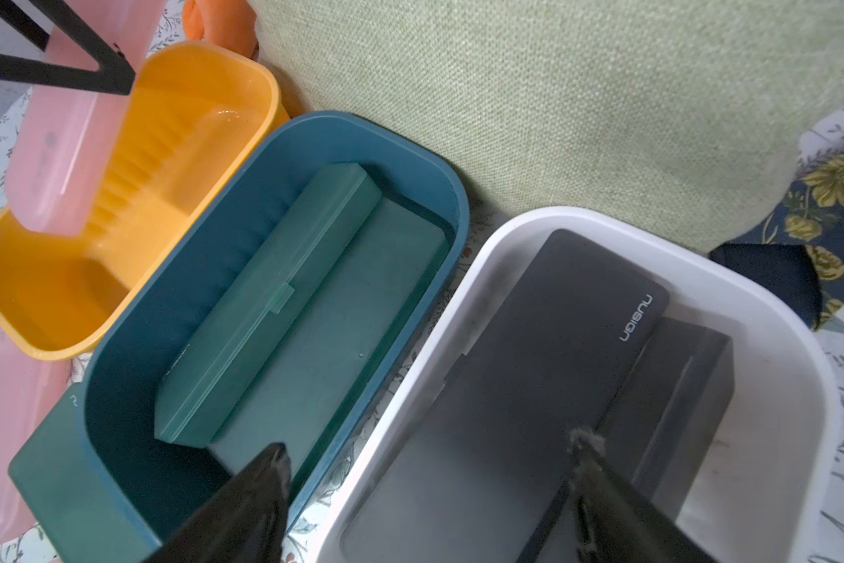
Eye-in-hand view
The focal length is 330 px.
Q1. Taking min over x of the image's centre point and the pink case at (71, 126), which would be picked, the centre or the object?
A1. the object

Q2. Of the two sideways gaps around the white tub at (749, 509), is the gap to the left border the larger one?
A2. yes

